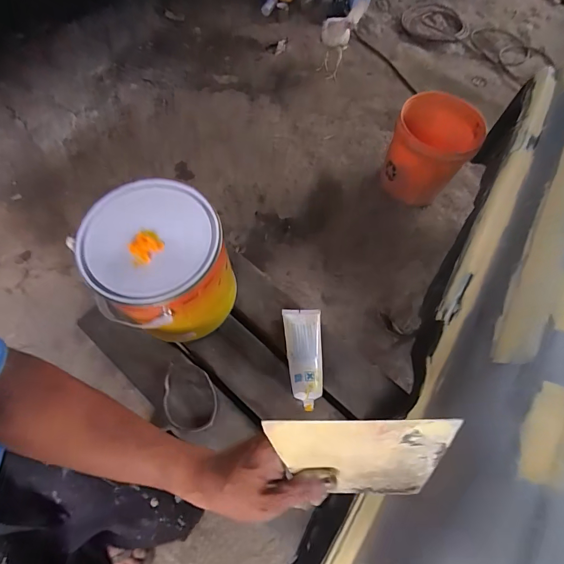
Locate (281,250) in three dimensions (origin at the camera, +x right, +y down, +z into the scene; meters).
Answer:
(-0.003, -0.116, 1.295)

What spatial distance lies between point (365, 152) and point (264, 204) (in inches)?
25.05

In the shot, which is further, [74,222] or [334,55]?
[334,55]

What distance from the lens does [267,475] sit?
29.0 centimetres

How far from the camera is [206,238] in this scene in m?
0.393

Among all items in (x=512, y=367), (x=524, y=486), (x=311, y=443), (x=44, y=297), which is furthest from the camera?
(x=44, y=297)

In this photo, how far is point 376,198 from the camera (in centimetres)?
145.8

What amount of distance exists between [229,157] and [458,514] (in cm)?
137.7

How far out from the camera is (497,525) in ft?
1.024

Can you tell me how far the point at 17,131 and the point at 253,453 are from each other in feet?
5.817

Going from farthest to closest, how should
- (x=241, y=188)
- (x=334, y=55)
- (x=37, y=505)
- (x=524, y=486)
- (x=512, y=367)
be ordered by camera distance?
1. (x=334, y=55)
2. (x=241, y=188)
3. (x=37, y=505)
4. (x=512, y=367)
5. (x=524, y=486)

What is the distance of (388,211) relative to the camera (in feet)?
4.663

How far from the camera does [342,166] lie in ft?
5.468

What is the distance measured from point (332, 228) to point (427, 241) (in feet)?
1.198

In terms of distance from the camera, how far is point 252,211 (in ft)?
4.554

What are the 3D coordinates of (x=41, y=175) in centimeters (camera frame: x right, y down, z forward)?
(-98.1, -43.3, 142.3)

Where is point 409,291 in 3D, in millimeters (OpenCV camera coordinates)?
(456, 33, 1252)

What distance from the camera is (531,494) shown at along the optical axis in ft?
1.013

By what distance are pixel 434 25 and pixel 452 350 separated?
265.2 cm

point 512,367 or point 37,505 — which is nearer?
point 512,367

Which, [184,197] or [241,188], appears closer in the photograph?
[184,197]

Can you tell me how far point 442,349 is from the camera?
17.56 inches

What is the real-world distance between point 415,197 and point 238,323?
1.168 m
